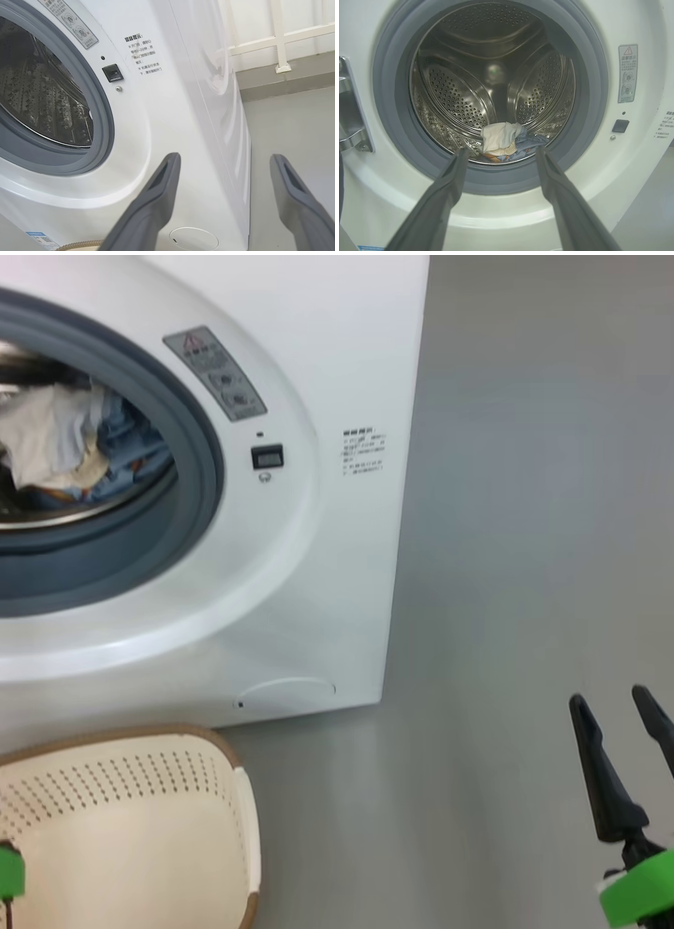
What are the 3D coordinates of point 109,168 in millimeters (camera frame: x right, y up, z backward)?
(-100, -77, -440)

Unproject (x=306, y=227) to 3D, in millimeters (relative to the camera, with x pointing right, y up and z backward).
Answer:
(41, -31, -61)

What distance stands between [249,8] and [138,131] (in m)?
0.842

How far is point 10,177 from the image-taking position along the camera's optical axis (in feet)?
1.789

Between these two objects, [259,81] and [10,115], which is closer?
[10,115]

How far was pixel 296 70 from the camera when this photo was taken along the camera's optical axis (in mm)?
941

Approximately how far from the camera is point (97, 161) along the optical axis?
1.418ft

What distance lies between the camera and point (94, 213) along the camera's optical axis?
1.671 ft

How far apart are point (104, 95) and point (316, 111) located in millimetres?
761

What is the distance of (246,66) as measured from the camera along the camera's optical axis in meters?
1.095

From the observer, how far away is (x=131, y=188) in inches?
17.00

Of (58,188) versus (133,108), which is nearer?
(133,108)

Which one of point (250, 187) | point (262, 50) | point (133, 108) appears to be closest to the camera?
point (133, 108)

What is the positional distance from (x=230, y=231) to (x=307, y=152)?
381 millimetres

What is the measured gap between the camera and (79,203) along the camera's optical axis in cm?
51.5

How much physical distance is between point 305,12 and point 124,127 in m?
0.942

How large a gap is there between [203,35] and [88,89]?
19.9 cm

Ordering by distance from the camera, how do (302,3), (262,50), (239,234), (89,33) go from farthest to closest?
(262,50), (302,3), (239,234), (89,33)

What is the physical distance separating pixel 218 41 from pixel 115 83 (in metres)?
0.270

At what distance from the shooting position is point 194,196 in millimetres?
391

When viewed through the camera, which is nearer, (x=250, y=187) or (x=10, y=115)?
(x=10, y=115)

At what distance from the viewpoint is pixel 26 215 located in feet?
1.947

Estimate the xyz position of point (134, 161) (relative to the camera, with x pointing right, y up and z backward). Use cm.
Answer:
(-5.3, -6.2, -40.6)
